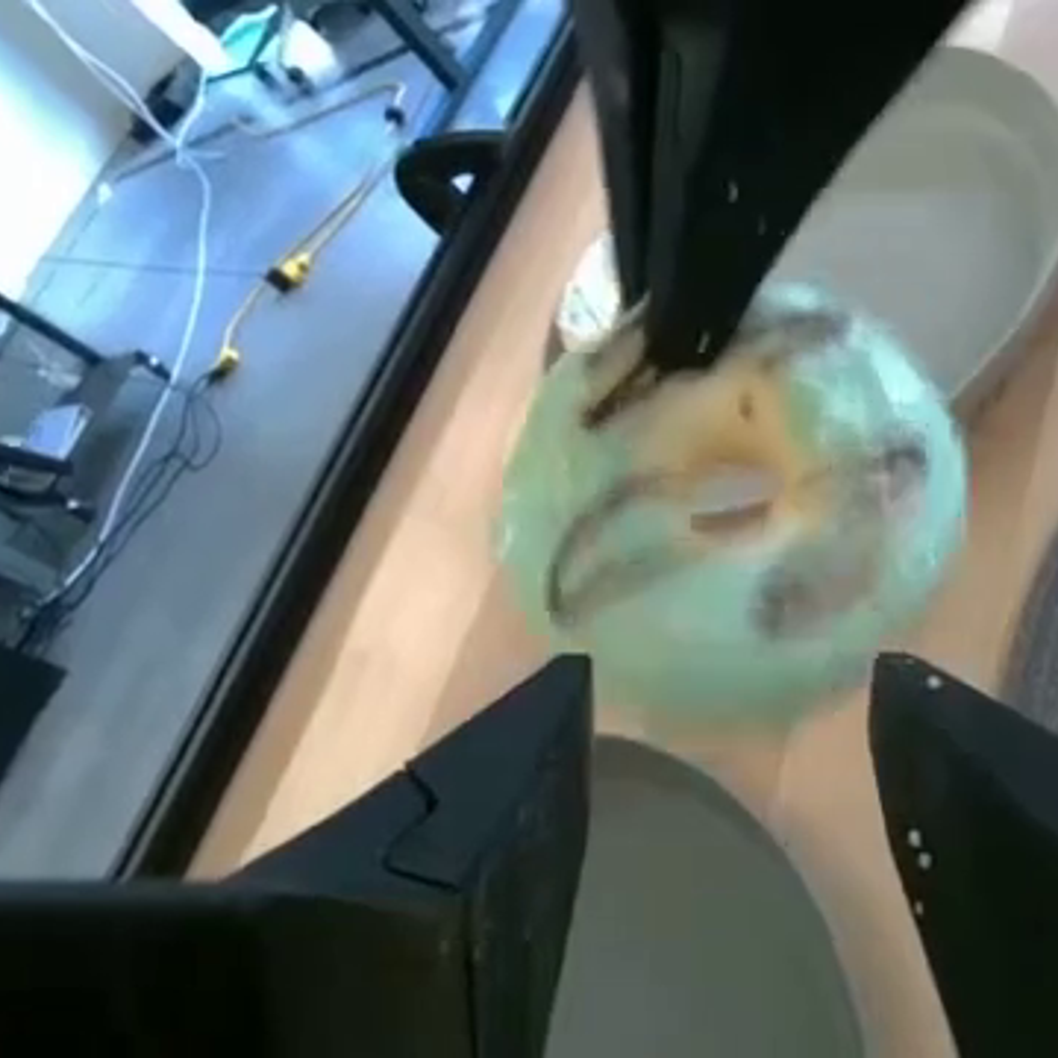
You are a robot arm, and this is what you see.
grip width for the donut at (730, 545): 8 centimetres
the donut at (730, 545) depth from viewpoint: 15 centimetres
